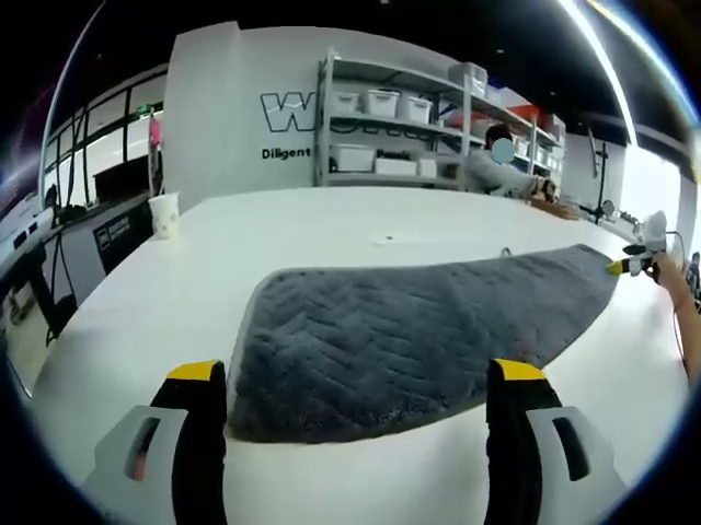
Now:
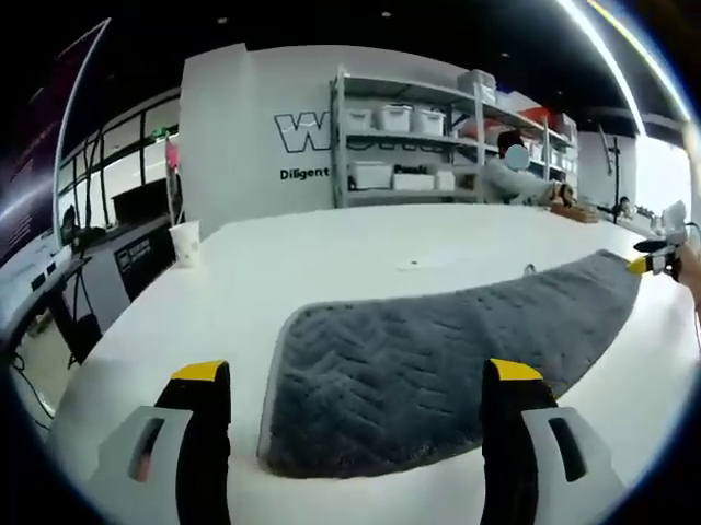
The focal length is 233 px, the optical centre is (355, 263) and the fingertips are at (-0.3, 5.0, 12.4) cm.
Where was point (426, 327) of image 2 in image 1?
[400, 297]
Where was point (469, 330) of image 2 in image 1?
[443, 302]
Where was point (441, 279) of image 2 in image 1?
[417, 254]
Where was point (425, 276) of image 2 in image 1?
[400, 250]
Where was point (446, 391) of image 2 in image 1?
[419, 358]
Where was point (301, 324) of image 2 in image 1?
[273, 287]
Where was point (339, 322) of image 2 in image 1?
[312, 287]
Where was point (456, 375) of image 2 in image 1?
[430, 344]
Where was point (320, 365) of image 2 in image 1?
[289, 326]
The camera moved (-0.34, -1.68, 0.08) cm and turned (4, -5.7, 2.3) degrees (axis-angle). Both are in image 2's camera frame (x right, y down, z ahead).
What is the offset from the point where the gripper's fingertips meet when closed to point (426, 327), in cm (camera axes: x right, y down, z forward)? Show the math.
Match in image 1: (400, 297)
Lens distortion: too large to triangulate
Depth ≈ 19.8 cm
Right of the camera ≈ 6.4 cm
Down from the camera ≈ 5.8 cm
From the fingertips = (right, down, depth) − fingertips = (6.4, 5.8, 19.8) − (-0.3, 5.0, 12.4) = (6.7, 0.8, 7.4) cm
If I closed now, would that point be between the fingertips? no
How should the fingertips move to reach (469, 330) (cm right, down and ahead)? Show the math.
Match in image 1: (443, 302)
Lens distortion: too large to triangulate
Depth ≈ 18.7 cm
Right of the camera ≈ 10.3 cm
Down from the camera ≈ 6.1 cm
From the fingertips = (right, down, depth) − fingertips = (10.3, 6.1, 18.7) − (-0.3, 5.0, 12.4) = (10.6, 1.1, 6.3) cm
If I closed now, would that point be between the fingertips? no
